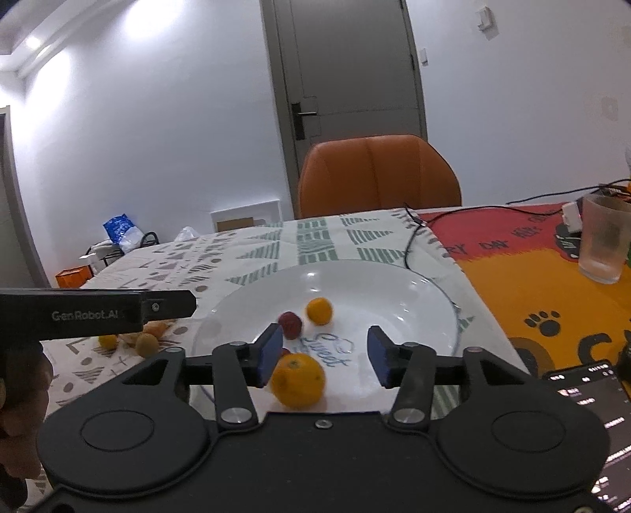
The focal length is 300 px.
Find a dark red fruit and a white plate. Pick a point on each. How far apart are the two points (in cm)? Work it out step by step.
Dark red fruit: pixel (291, 324), depth ≈ 24.5 cm
White plate: pixel (414, 300), depth ≈ 24.4 cm
Difference in the image plane ≈ 10.8 cm
Depth difference = 24.5 - 24.4 = 0.1 cm
Straight-line distance = sqrt(difference in the image plane^2 + depth difference^2) = sqrt(10.8^2 + 0.1^2) = 10.8 cm
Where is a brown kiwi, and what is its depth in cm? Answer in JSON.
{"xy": [147, 343], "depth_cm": 24.7}
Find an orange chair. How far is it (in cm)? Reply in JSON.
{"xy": [378, 174], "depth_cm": 83.7}
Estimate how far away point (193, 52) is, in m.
1.362
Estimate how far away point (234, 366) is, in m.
0.078
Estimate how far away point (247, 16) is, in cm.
129.0
